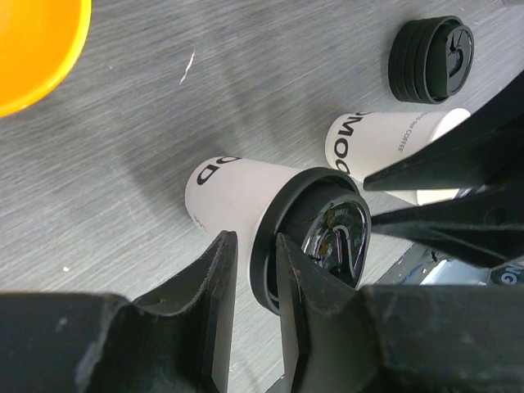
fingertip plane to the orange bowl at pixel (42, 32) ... 6.4 centimetres
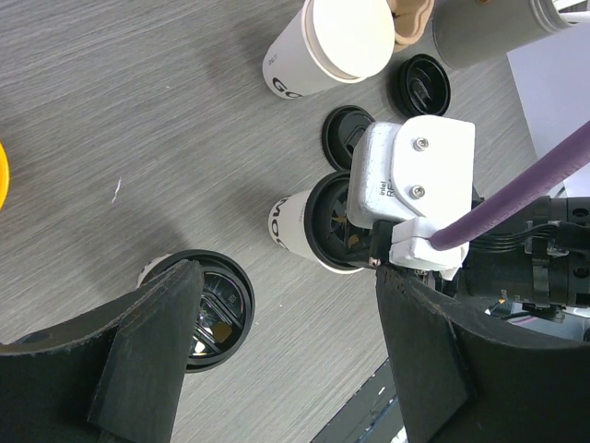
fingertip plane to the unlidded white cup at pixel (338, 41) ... 22.6 centimetres
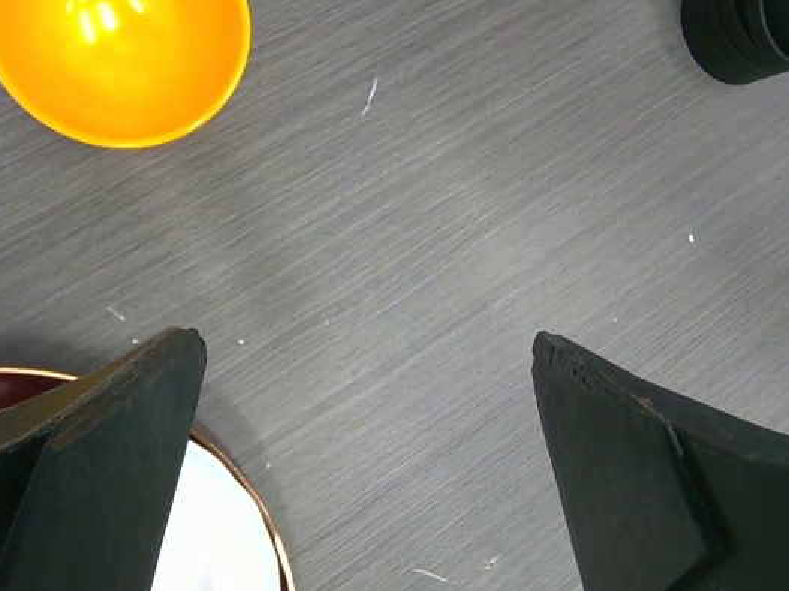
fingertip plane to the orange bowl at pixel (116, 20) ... 19.9 centimetres
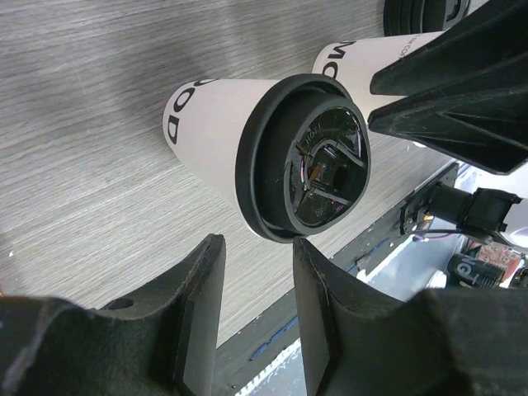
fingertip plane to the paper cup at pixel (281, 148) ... 2.4 centimetres
